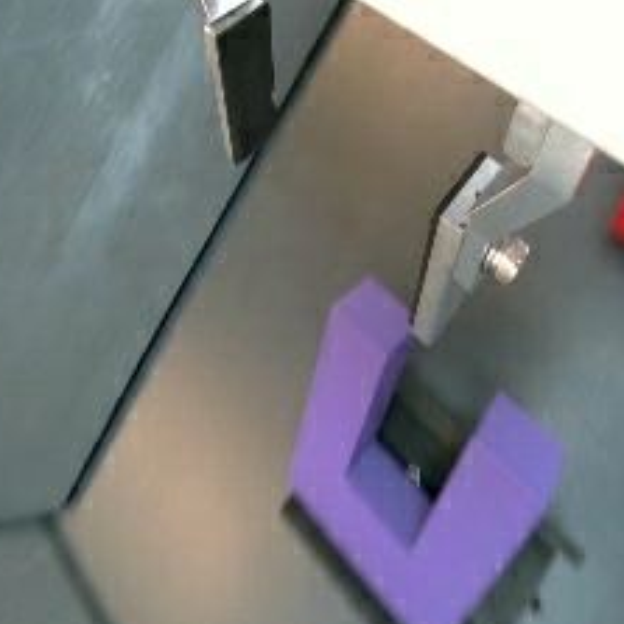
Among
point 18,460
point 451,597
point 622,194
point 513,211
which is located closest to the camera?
point 513,211

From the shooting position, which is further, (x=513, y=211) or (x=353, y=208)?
(x=353, y=208)

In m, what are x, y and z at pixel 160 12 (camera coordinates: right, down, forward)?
(-0.104, -0.154, 0.295)

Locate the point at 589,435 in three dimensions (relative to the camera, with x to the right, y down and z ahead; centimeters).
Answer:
(14.8, 4.9, 23.3)

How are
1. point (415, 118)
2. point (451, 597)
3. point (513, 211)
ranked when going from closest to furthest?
1. point (513, 211)
2. point (451, 597)
3. point (415, 118)

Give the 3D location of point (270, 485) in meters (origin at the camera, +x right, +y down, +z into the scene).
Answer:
(-0.028, 0.086, 0.288)

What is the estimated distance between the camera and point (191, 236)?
324mm

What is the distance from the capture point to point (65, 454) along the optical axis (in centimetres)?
32.6

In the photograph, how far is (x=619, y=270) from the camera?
24.1cm

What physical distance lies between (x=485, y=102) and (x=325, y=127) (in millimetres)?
109

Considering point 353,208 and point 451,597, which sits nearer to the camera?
point 451,597

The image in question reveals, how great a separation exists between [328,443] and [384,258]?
0.358ft

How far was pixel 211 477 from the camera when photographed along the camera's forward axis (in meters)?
0.302

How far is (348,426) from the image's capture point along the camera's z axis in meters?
0.207

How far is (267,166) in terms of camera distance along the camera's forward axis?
0.330m

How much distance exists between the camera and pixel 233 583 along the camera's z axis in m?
0.285

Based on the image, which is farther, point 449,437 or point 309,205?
point 309,205

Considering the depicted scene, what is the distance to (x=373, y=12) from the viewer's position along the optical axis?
0.322 meters

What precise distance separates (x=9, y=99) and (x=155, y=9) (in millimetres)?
105

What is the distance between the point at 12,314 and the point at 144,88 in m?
0.150

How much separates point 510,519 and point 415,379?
0.109 meters

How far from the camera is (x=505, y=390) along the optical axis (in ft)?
0.821

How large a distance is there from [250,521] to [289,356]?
8.6 cm
